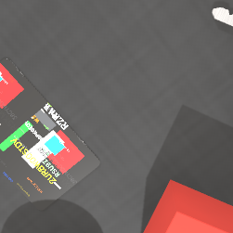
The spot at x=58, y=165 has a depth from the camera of 0.26 meters.
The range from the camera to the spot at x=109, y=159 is 0.25 meters.
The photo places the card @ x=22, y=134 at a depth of 0.25 meters.
